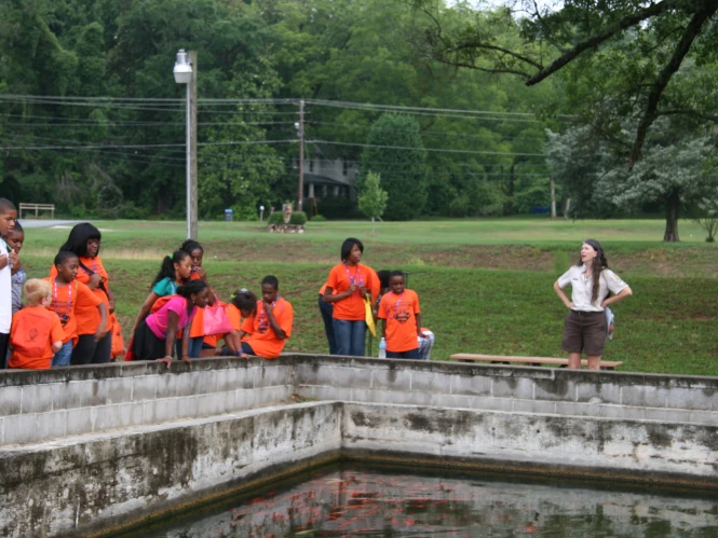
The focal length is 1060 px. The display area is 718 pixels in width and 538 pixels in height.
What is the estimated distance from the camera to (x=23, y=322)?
9299 millimetres

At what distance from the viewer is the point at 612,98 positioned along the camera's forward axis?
66.1ft

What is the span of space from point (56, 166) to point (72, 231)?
6467 cm

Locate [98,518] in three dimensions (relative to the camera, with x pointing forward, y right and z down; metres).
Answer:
(8.46, -2.09, 2.00)

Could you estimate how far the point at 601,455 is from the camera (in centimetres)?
1146

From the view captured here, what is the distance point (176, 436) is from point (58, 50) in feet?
217

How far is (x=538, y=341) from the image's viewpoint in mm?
18531

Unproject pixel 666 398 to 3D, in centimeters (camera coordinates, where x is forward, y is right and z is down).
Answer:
(1187, 344, 145)

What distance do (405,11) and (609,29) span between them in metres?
6.60

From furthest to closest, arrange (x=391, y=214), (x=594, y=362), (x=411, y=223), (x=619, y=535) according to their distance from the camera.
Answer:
(x=391, y=214)
(x=411, y=223)
(x=594, y=362)
(x=619, y=535)

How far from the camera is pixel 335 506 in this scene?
10.1 metres

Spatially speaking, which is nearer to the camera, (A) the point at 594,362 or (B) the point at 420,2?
(A) the point at 594,362

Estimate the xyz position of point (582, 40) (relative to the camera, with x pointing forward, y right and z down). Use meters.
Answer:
(17.53, 3.69, -3.78)

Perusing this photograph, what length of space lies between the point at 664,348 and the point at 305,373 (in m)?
7.57

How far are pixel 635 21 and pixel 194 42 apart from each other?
6359 cm

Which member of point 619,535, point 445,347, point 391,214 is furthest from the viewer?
point 391,214

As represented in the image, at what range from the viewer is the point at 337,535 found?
29.8 feet

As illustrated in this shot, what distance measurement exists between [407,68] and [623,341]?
61.0 metres

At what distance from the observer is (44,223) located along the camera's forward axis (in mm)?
52012

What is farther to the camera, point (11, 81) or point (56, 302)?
point (11, 81)

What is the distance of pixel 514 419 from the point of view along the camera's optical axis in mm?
11755

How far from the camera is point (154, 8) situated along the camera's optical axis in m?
75.3

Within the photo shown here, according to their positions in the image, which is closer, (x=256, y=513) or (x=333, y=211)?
(x=256, y=513)
